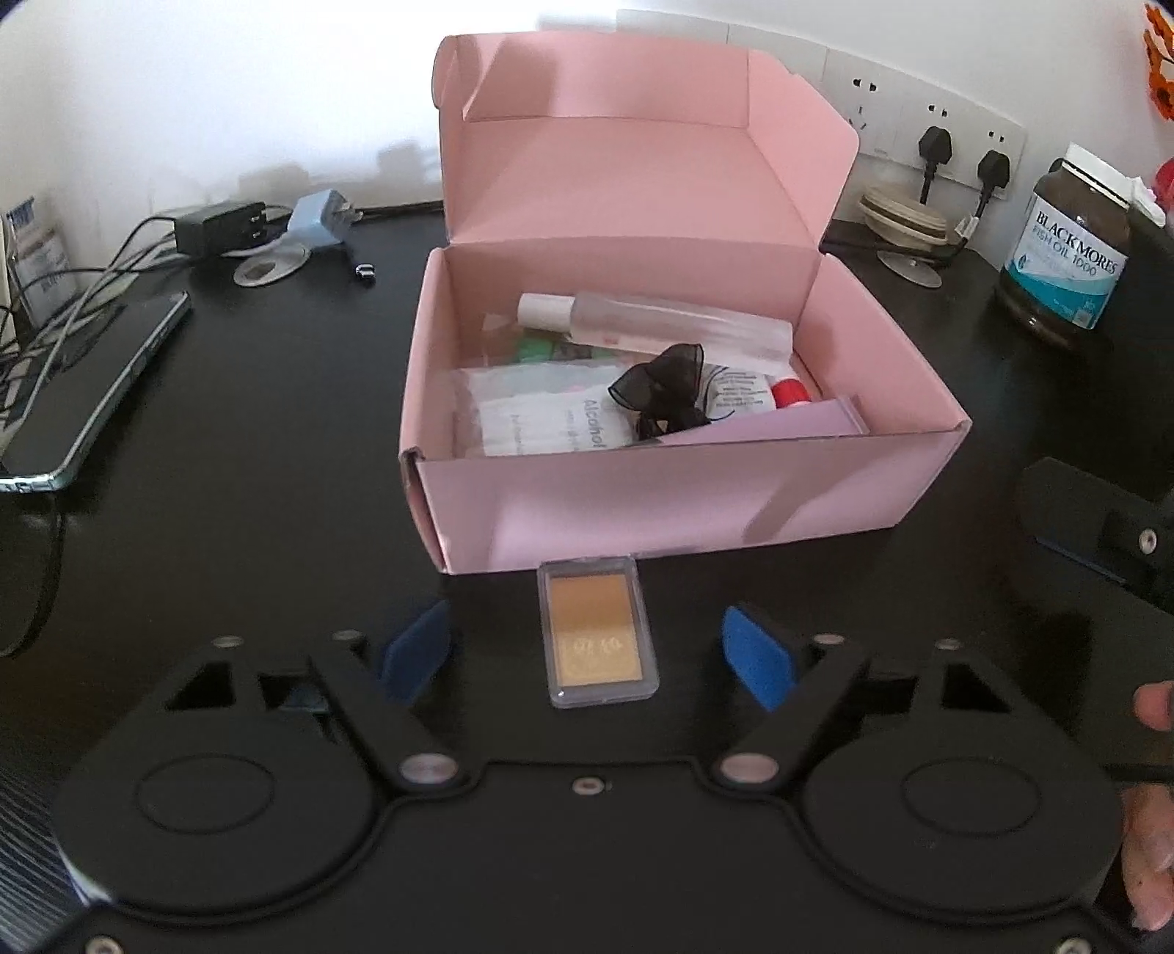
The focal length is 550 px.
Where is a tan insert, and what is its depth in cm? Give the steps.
Position in the image: (596, 635)
Edges: (552, 633), (634, 625)
Size in pixels = √((634 − 552)² + (633 − 625)²) = 82 px
True size ≈ 2.4 cm
Distance = focal length × true size ÷ size in pixels = 550 × 2.4 ÷ 82 = 16.1 cm
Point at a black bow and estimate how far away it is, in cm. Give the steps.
Position in the image: (661, 393)
Edges: (620, 404), (702, 381)
Size in pixels = √((702 − 620)² + (404 − 381)²) = 85 px
True size ≈ 3.0 cm
Distance = focal length × true size ÷ size in pixels = 550 × 3.0 ÷ 85 = 19.4 cm
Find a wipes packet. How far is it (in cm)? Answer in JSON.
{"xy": [547, 426], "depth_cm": 18.9}
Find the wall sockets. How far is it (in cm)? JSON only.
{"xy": [905, 120], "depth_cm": 34.4}
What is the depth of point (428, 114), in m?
0.340
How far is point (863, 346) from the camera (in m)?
0.201
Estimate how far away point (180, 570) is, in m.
0.161
